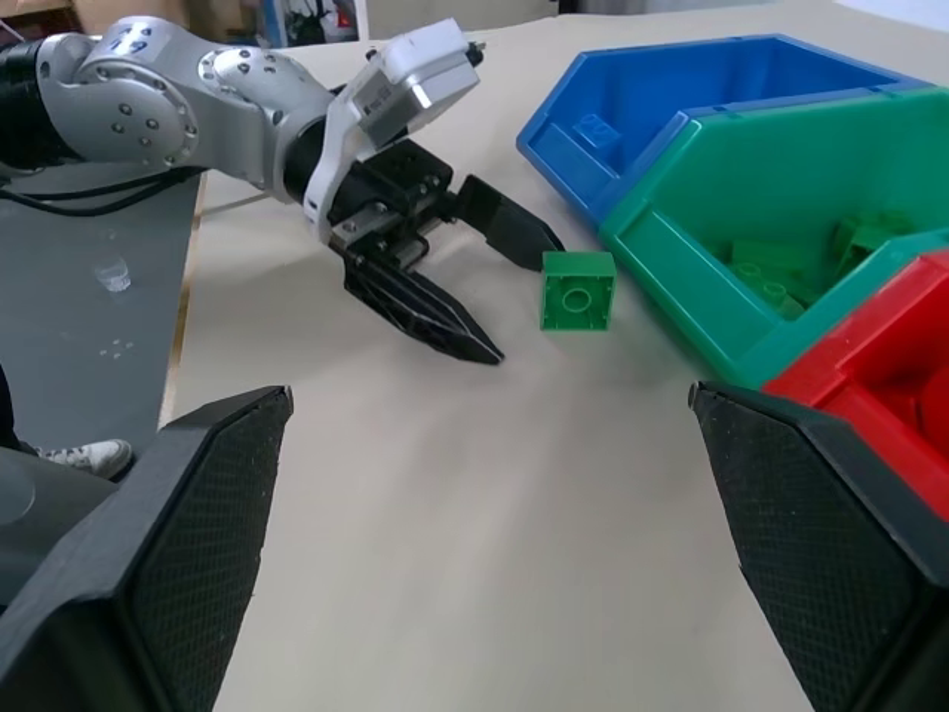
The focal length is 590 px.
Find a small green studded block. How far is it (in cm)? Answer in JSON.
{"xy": [579, 278], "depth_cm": 26.4}
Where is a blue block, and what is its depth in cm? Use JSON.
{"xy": [620, 104], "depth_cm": 37.5}
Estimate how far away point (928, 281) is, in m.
0.180
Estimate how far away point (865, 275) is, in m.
0.195
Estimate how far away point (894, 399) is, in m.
0.190
